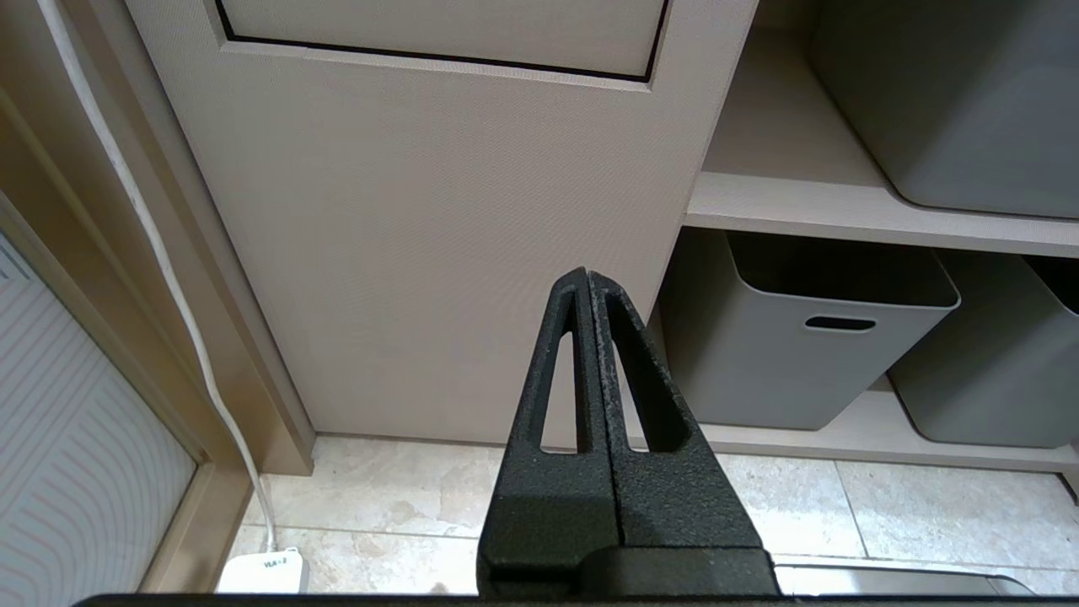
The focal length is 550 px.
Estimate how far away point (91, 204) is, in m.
0.41
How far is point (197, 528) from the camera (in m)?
0.63
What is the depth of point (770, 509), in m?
0.78
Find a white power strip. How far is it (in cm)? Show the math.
Position in the image: (267, 572)
Endpoints: (223, 570), (308, 570)
Apparent size = 308 - 223 = 85 px
True size ~ 10.0 cm
Distance = focal length * true size / apparent size = 550 * 10.0 / 85 = 64.7 cm
